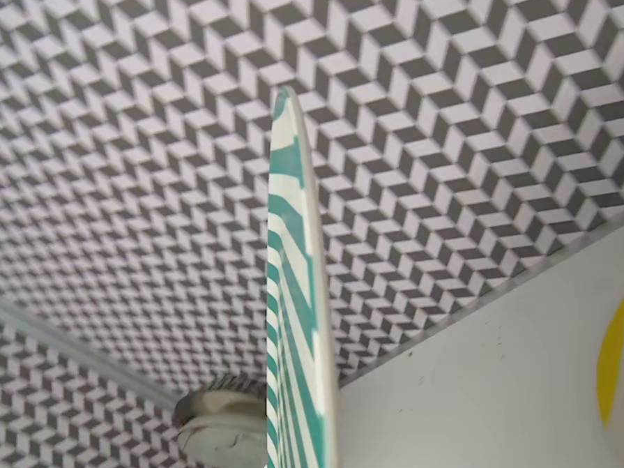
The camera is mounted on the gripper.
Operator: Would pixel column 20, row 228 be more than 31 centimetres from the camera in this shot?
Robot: Yep.
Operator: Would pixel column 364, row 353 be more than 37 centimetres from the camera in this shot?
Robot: Yep.
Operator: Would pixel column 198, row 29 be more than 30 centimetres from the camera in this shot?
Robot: Yep.
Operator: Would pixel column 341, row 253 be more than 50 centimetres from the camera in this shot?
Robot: Yep.
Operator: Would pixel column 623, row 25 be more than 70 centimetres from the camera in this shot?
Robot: Nope.
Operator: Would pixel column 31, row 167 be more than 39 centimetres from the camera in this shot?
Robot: Yep.
